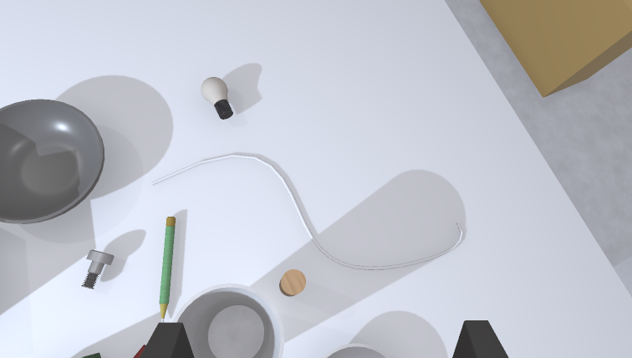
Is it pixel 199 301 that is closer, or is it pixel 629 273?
pixel 199 301

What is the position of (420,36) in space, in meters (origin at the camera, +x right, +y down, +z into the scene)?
(0.146, -0.198, 0.547)

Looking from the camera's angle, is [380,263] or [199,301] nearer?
[199,301]

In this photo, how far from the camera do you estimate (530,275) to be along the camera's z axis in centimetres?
46.0

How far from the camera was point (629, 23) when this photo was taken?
1.011m

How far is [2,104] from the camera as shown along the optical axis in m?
0.450

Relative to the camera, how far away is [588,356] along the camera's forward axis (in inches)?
17.26

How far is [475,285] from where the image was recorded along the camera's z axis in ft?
1.472

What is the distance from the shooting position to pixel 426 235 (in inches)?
18.12

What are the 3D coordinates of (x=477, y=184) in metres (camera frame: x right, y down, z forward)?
(0.202, 0.007, 0.488)

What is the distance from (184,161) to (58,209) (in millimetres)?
131

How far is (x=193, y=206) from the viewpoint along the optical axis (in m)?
0.440

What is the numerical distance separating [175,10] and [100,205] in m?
0.263

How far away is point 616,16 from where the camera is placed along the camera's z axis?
1.034m

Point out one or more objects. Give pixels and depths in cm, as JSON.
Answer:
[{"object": "bowl", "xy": [34, 161], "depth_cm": 43.1}, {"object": "bulb", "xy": [216, 96], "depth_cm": 45.6}, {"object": "pen", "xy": [166, 265], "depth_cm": 40.9}, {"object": "cup", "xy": [232, 333], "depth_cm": 40.2}, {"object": "cylinder", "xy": [293, 283], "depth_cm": 36.9}, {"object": "bolt", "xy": [96, 266], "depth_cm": 39.4}]

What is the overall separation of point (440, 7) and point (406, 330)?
44.4 cm

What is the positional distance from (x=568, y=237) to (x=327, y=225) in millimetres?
300
